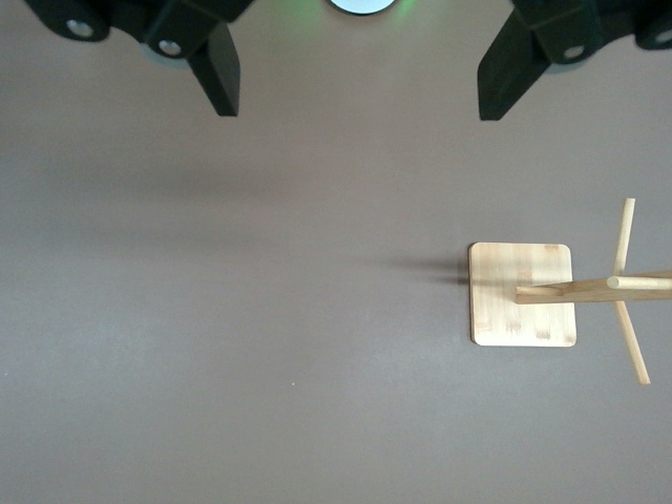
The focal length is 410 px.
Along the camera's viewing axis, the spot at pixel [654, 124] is 69cm out.
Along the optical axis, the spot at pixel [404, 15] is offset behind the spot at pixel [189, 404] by 11cm.
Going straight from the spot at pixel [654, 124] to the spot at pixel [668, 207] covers 15cm.
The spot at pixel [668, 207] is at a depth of 67cm.
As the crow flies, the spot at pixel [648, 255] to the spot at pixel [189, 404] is 76cm.
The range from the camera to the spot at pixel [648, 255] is 65cm.
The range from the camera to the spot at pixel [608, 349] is 63cm.
